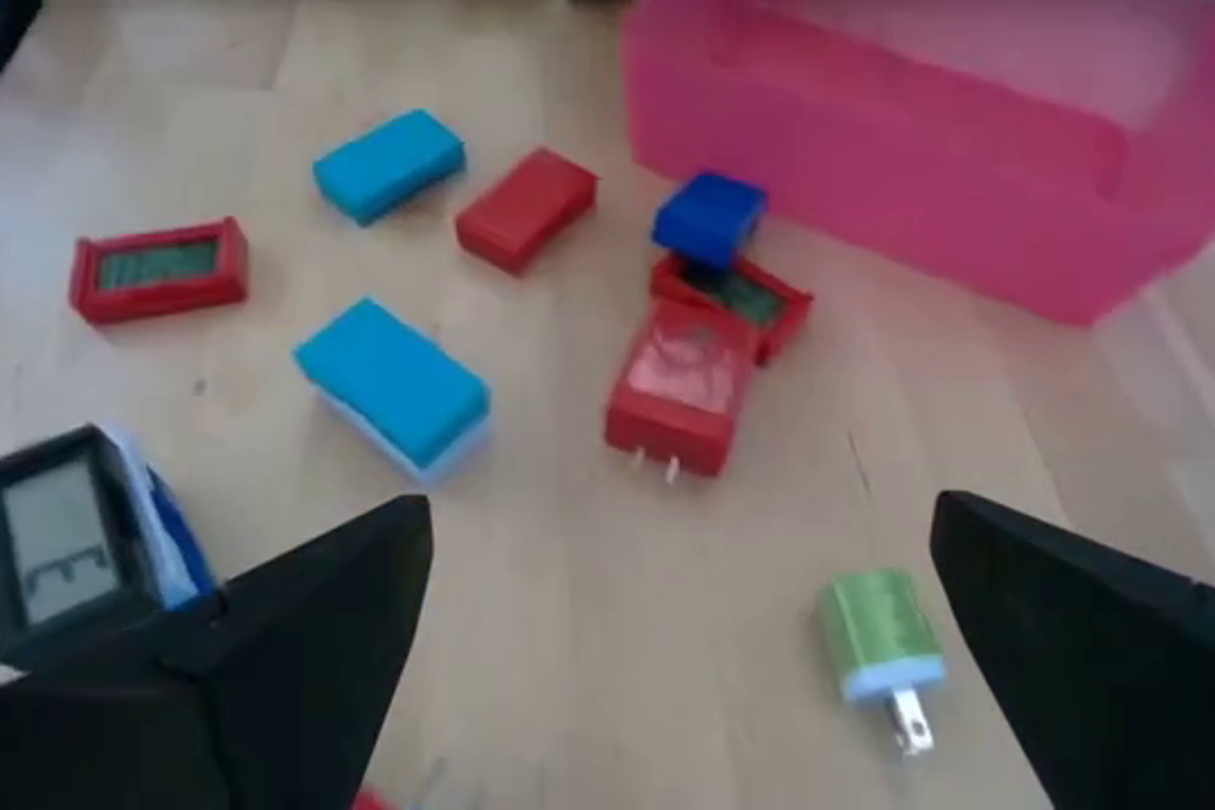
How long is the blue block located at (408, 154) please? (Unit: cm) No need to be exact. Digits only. 6
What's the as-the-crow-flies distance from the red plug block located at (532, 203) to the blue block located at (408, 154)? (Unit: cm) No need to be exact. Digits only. 7
